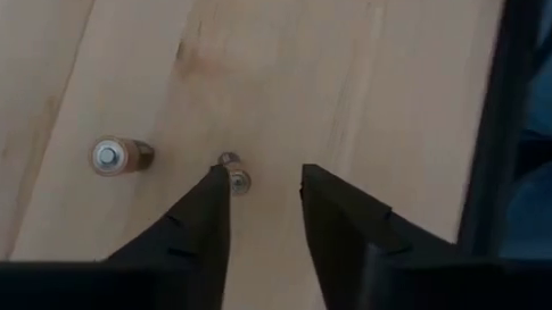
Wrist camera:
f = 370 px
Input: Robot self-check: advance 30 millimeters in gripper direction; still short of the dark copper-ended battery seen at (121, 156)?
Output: No
